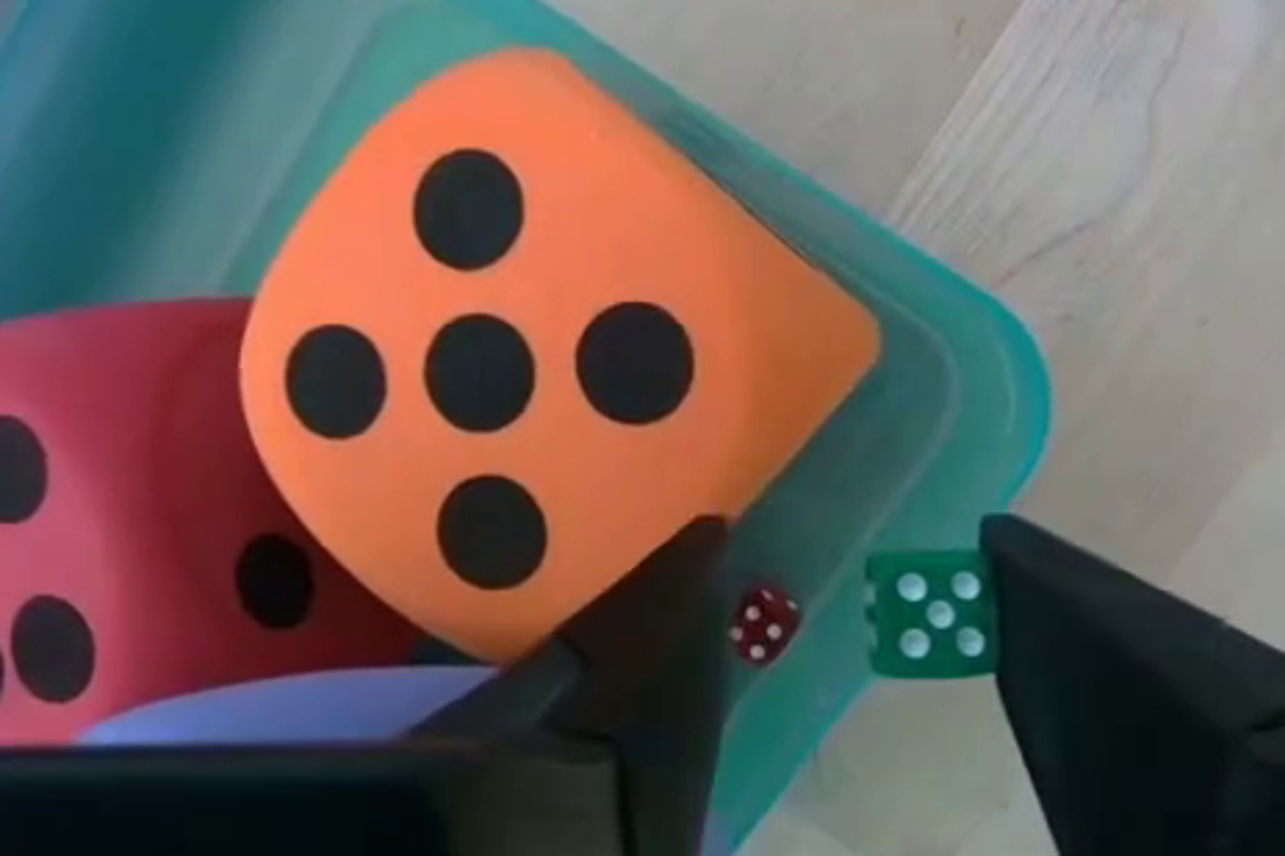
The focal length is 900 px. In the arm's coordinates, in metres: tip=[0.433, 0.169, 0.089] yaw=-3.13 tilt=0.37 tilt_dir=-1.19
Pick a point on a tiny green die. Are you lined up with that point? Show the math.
Tiny green die: pixel (931, 608)
Where the gripper would land: (875, 471)
Offset right in the image ≈ 0.009 m
Offset up in the image ≈ -0.006 m
Image right, in the arm's axes = (cos(yaw), sin(yaw)) = (cos(-3.13), sin(-3.13)) = (-1.000, -0.012)
Image up, in the arm's axes = (-sin(yaw), cos(yaw)) = (0.012, -1.000)
Move = offset right × image right + offset up × image up = 0.009 × (-1.000, -0.012) + (-0.006) × (0.012, -1.000) = (-0.009, 0.006) m
Target = tip + move = (0.433, 0.169) + (-0.009, 0.006) = (0.424, 0.175) m
Length of the move = √((-0.009)² + 0.006²) = 0.011 m
Lined up (within 0.02 m)? 0.011 < 0.02, so yes
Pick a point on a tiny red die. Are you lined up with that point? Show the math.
Tiny red die: pixel (765, 621)
Where the gripper would land: (875, 471)
Offset right in the image ≈ -0.024 m
Offset up in the image ≈ -0.034 m
Image right, in the arm's axes = (cos(yaw), sin(yaw)) = (cos(-3.13), sin(-3.13)) = (-1.000, -0.012)
Image up, in the arm's axes = (-sin(yaw), cos(yaw)) = (0.012, -1.000)
Move = offset right × image right + offset up × image up = -0.024 × (-1.000, -0.012) + (-0.034) × (0.012, -1.000) = (0.024, 0.034) m
Target = tip + move = (0.433, 0.169) + (0.024, 0.034) = (0.457, 0.203) m
Length of the move = √(0.024² + 0.034²) = 0.042 m
Lined up (within 0.02 m)? 0.042 ≥ 0.02, so no
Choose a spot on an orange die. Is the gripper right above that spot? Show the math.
Orange die: pixel (530, 355)
Where the gripper would land: (875, 471)
Offset right in the image ≈ -0.045 m
Offset up in the image ≈ 0.024 m
Image right, in the arm's axes = (cos(yaw), sin(yaw)) = (cos(-3.13), sin(-3.13)) = (-1.000, -0.012)
Image up, in the arm's axes = (-sin(yaw), cos(yaw)) = (0.012, -1.000)
Move = offset right × image right + offset up × image up = -0.045 × (-1.000, -0.012) + 0.024 × (0.012, -1.000) = (0.045, -0.023) m
Target = tip + move = (0.433, 0.169) + (0.045, -0.023) = (0.478, 0.146) m
Length of the move = √(0.045² + (-0.023)²) = 0.051 m
Lined up (within 0.02 m)? 0.051 ≥ 0.02, so no
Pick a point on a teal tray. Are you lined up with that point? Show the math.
Teal tray: pixel (967, 367)
Where the gripper would land: (875, 471)
Offset right in the image ≈ 0.020 m
Offset up in the image ≈ 0.023 m
Image right, in the arm's axes = (cos(yaw), sin(yaw)) = (cos(-3.13), sin(-3.13)) = (-1.000, -0.012)
Image up, in the arm's axes = (-sin(yaw), cos(yaw)) = (0.012, -1.000)
Move = offset right × image right + offset up × image up = 0.020 × (-1.000, -0.012) + 0.023 × (0.012, -1.000) = (-0.020, -0.023) m
Target = tip + move = (0.433, 0.169) + (-0.020, -0.023) = (0.413, 0.146) m
Length of the move = √((-0.020)² + (-0.023)²) = 0.030 m
Lined up (within 0.02 m)? 0.030 ≥ 0.02, so no
